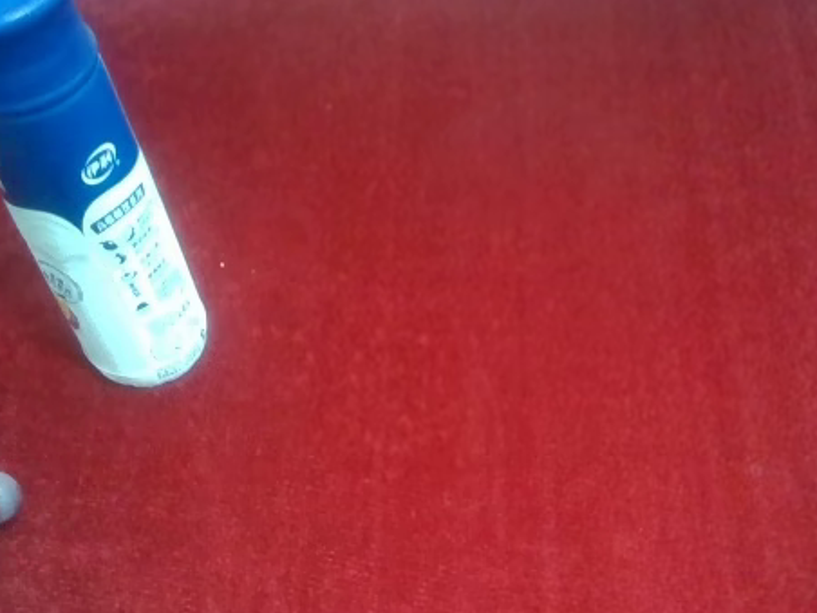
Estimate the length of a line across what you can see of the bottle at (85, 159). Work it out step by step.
Physical span: about 4.9 cm
Edges: (5, 203), (134, 134)
Span in pixels = sqrt((134 - 5)^2 + (203 - 134)^2) = 146 px
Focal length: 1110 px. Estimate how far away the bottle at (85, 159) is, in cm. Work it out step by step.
Depth = focal length * physical span / span in pixels = 1110 * 4.9 / 146 = 37.3 cm
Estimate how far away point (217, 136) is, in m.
0.53
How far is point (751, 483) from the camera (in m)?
0.42
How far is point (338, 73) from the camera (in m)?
0.55
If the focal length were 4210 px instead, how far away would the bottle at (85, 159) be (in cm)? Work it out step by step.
Depth = focal length * physical span / span in pixels = 4210 * 4.9 / 146 = 141.3 cm
